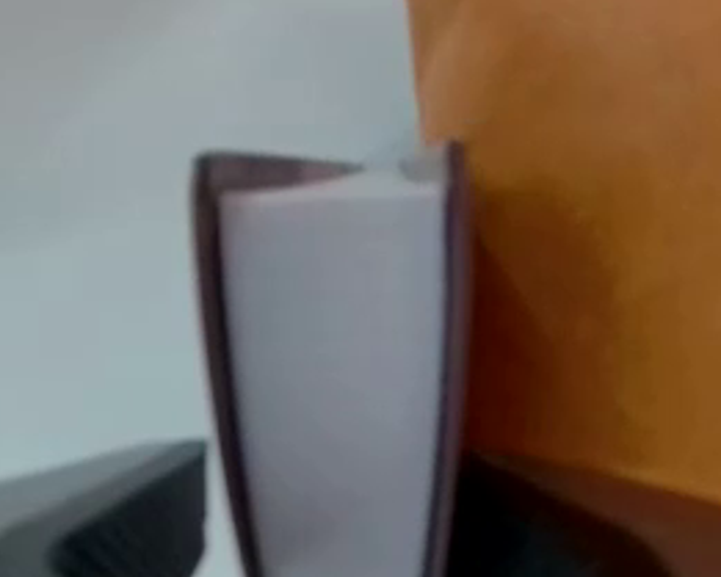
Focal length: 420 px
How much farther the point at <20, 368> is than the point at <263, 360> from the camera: 24 centimetres.
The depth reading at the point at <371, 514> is 7 centimetres.
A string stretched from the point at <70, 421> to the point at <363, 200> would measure 41 centimetres.
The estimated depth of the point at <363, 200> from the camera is 6 centimetres.
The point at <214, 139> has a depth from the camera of 25 centimetres.
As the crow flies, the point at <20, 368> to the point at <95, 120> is 24 centimetres.
